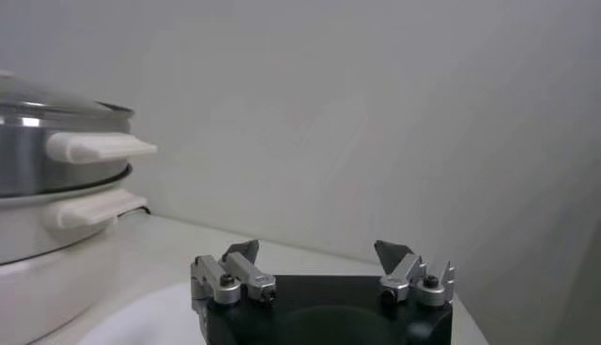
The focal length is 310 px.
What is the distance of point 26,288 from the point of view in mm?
265

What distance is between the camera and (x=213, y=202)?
0.623 meters

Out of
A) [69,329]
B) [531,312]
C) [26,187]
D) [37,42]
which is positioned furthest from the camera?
[37,42]

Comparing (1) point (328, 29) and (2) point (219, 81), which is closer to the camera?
(1) point (328, 29)

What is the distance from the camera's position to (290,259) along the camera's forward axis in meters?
0.554

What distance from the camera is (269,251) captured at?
0.570 m

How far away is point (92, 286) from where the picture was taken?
329mm

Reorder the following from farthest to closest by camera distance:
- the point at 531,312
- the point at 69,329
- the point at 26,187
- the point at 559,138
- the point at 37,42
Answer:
the point at 37,42 > the point at 531,312 > the point at 559,138 > the point at 69,329 > the point at 26,187

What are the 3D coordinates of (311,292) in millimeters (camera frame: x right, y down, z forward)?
(4, 58, 150)

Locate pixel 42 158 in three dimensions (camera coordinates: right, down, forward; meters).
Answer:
(-0.212, -0.012, 0.247)

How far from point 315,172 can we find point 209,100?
244 millimetres

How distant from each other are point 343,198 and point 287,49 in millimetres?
292

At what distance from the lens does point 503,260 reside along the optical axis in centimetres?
55.6

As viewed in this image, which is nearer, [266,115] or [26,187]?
[26,187]

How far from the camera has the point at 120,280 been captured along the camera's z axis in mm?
407

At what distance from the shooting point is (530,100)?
51.0cm

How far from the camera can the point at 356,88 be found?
1.796 ft

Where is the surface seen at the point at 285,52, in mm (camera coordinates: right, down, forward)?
(-35, -220, 557)

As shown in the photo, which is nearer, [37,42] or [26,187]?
[26,187]

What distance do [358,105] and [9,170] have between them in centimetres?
46.9

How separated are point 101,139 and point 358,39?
0.430 meters

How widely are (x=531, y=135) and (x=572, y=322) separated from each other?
35.3 centimetres

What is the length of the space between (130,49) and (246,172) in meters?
0.331
